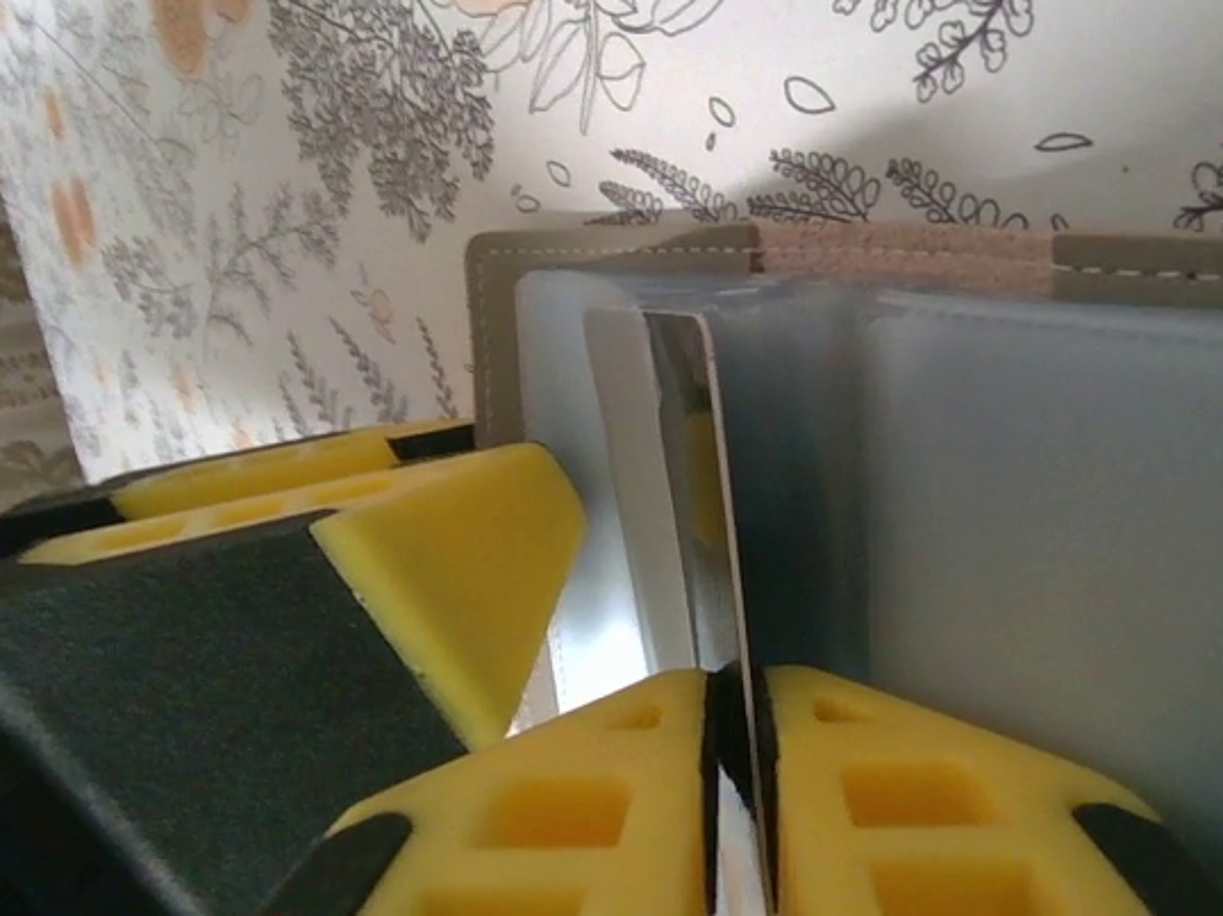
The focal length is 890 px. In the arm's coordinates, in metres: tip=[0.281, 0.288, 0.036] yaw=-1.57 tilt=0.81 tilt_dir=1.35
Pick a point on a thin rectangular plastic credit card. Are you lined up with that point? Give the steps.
Thin rectangular plastic credit card: pixel (703, 485)
Spot straight below the gripper: (851, 634)
Gap right in the picture: about -0.022 m
Gap up in the picture: about 0.013 m
Picture right, in the arm's axes = (cos(yaw), sin(yaw)) = (cos(-1.57), sin(-1.57)) = (0.001, -1.000)
Picture up, in the arm's axes = (-sin(yaw), cos(yaw)) = (1.000, 0.001)
Move = gap right * picture right + gap up * picture up = -0.022 * (0.001, -1.000) + 0.013 * (1.000, 0.001) = (0.013, 0.022) m
Goal = tip + move = (0.281, 0.288) + (0.013, 0.022) = (0.294, 0.310) m
Distance to move = sqrt(0.013^2 + 0.022^2) = 0.026 m
Lined up (within 0.02 m)? 0.026 >= 0.02, so no
